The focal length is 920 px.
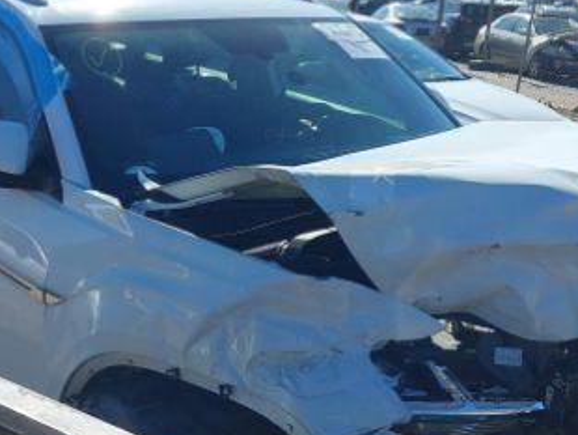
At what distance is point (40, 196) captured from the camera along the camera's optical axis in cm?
293

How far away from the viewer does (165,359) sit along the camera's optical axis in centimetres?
246

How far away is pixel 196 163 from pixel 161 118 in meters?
0.23

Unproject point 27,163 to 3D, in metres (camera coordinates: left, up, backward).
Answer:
(0.83, 0.17, -2.89)

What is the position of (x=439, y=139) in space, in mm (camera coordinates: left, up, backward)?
(-529, 275, -3310)

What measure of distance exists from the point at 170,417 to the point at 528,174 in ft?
3.81

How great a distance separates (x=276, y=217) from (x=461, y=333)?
25.2 inches

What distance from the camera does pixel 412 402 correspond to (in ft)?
7.13

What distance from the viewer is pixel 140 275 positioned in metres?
2.59

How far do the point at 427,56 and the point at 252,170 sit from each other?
23.2ft

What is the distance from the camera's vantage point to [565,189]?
2.36 m

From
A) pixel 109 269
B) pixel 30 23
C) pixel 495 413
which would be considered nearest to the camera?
pixel 495 413

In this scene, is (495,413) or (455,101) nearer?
(495,413)

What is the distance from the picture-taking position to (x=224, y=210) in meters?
2.78

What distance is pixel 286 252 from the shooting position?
8.22 feet

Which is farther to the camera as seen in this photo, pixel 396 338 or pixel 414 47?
pixel 414 47

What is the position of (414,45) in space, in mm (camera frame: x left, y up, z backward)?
(-1237, 1690, -9292)

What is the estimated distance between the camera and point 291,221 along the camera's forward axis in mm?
2770

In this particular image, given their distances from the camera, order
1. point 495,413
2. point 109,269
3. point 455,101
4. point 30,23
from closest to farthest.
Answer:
1. point 495,413
2. point 109,269
3. point 30,23
4. point 455,101

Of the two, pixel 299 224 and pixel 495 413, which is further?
pixel 299 224

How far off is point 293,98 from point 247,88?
7.8 inches

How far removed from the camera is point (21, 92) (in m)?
3.21

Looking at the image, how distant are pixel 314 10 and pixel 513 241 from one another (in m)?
2.13
